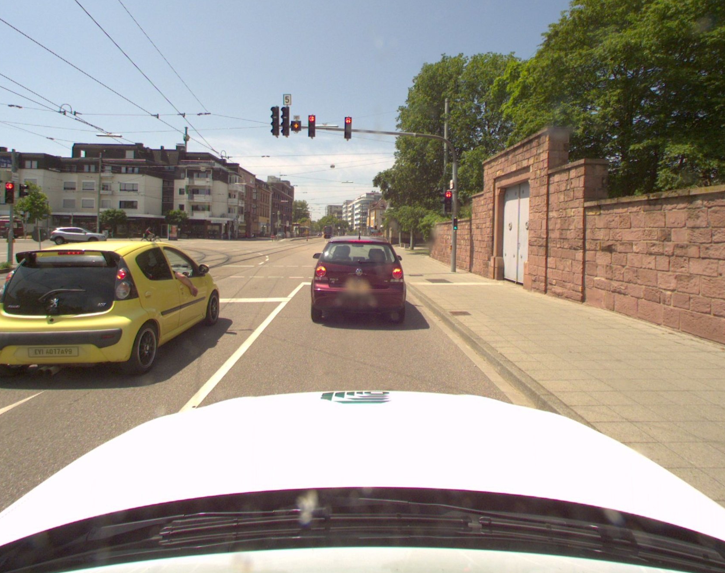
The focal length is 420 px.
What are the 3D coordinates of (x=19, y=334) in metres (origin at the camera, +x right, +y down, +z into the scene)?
(-3.43, 0.46, 4.18)

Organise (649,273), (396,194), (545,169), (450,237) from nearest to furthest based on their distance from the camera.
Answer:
(649,273) < (545,169) < (450,237) < (396,194)

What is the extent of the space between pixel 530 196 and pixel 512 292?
2.50 m

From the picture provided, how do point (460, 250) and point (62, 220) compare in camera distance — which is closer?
point (460, 250)

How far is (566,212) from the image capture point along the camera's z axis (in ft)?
29.4

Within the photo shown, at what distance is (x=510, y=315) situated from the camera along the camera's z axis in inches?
284

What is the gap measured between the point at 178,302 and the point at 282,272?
10.1 meters

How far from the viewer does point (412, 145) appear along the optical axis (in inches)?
1021

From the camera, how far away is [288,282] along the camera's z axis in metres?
12.5

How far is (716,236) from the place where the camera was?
5448mm

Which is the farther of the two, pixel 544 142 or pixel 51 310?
pixel 544 142

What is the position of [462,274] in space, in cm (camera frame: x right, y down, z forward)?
(356, -46, 1523)

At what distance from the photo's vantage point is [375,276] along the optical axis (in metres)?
6.93

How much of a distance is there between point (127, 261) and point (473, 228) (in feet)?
43.6

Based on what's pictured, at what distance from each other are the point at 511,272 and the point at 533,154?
12.4ft

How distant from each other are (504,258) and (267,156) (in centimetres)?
1430

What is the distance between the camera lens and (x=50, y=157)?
6191 centimetres

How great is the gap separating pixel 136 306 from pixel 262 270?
1202cm

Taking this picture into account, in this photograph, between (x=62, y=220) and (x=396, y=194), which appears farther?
(x=62, y=220)

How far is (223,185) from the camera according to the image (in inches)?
2872

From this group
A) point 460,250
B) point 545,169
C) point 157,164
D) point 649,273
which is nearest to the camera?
point 649,273

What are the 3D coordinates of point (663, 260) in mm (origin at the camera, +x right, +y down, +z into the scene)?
(4447, -400, 6375)

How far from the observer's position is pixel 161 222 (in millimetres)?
70848
